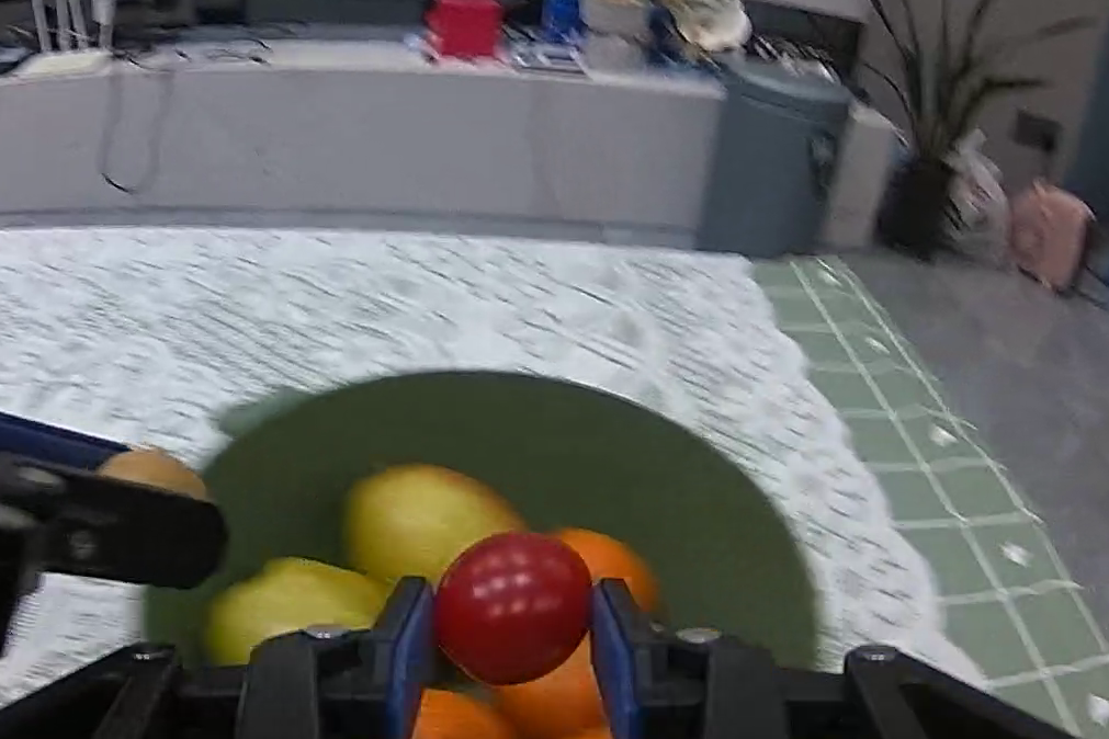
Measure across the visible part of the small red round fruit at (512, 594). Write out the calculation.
Physical size ≈ 2.7 cm
Endpoints: (512, 533), (512, 683)
Size in pixels = 683 - 533 = 150 px
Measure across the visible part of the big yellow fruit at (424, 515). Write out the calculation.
Physical size ≈ 5.2 cm
Endpoints: (351, 560), (478, 482)
Size in pixels = sqrt((478 - 351)^2 + (560 - 482)^2) = 149 px
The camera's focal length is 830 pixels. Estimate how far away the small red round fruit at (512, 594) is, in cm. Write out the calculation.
Distance = focal length * physical size / size in pixels = 830 * 2.7 / 150 = 14.9 cm
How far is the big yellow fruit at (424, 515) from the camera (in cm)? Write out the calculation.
Distance = focal length * physical size / size in pixels = 830 * 5.2 / 149 = 29.0 cm
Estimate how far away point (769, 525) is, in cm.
25.7
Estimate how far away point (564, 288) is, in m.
0.547
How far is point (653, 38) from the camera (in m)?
1.652
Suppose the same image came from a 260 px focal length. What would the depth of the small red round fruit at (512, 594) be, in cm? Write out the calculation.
Distance = focal length * physical size / size in pixels = 260 * 2.7 / 150 = 4.7 cm
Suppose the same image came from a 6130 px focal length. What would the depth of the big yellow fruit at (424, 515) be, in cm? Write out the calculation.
Distance = focal length * physical size / size in pixels = 6130 * 5.2 / 149 = 213.9 cm
